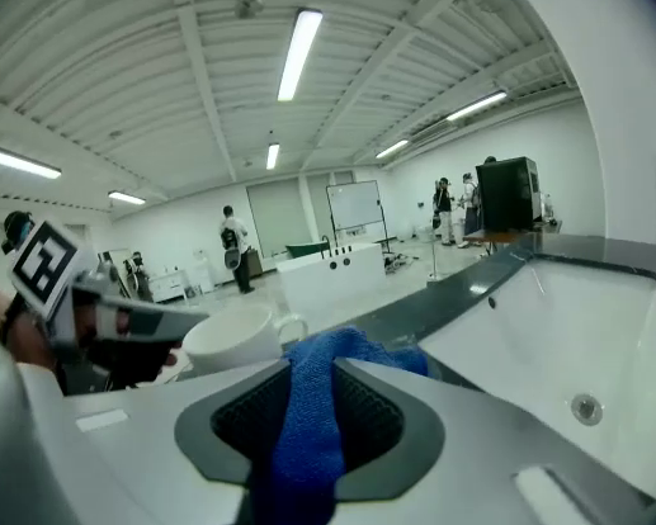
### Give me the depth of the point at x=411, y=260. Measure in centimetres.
362.4 cm.

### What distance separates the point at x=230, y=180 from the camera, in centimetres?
445.2 cm.

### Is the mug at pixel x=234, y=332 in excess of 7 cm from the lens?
Yes.

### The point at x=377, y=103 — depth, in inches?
112.8 in.

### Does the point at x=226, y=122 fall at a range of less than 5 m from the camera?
Yes.

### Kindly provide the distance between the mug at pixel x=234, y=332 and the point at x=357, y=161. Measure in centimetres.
590.3 cm.

